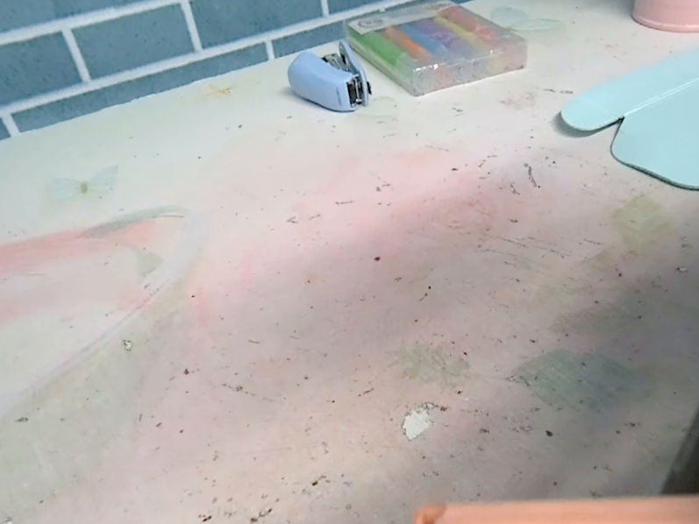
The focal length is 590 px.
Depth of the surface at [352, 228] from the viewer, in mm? 332 mm
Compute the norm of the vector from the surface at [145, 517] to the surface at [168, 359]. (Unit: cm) 7.7 cm
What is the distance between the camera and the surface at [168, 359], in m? 0.267 m
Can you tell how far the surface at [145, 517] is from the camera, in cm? 20.2 cm
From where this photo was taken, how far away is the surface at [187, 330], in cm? 28.2 cm
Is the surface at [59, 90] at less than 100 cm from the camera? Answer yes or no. yes
